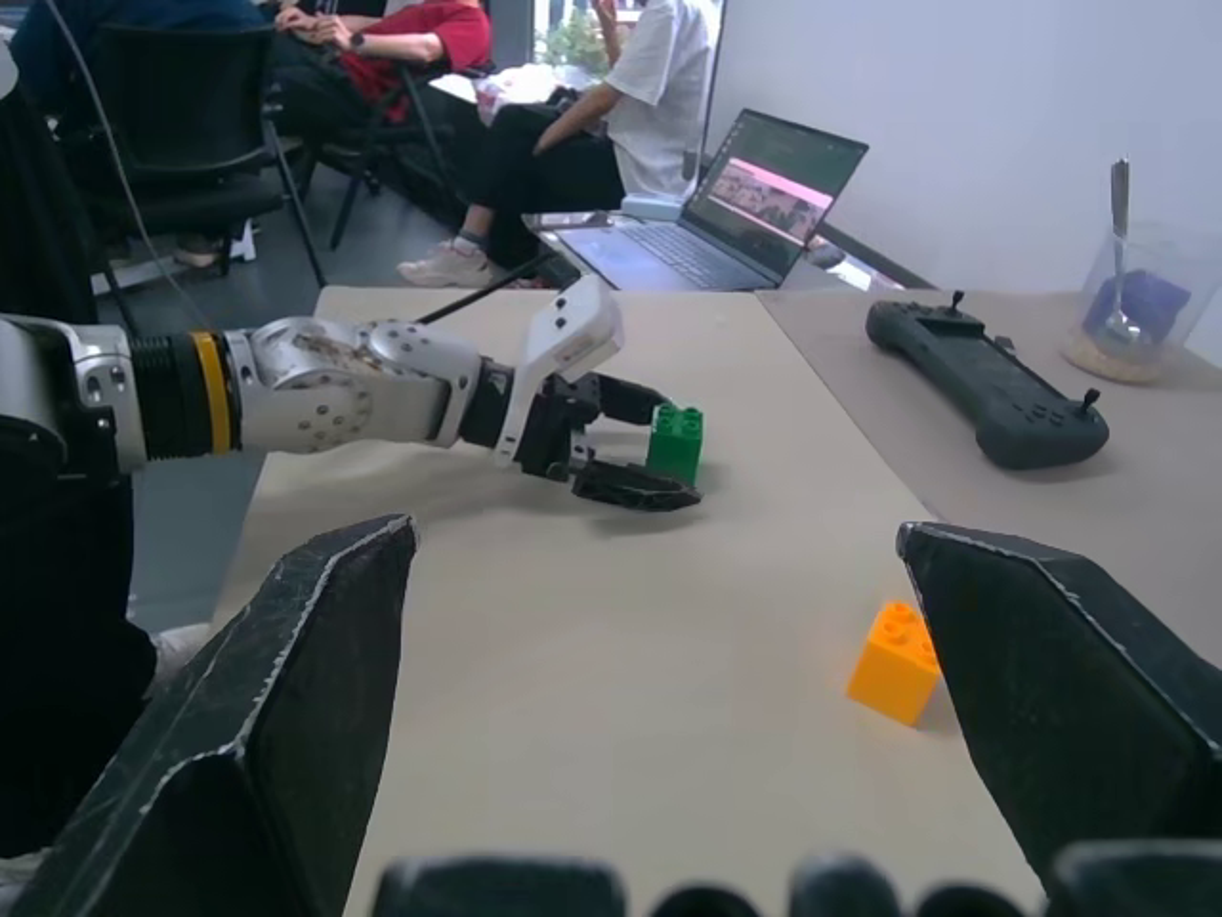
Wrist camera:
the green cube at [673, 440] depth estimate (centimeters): 44.4
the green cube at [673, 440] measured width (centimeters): 3.0
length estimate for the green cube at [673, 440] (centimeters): 4.3
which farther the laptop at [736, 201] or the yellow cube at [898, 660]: laptop
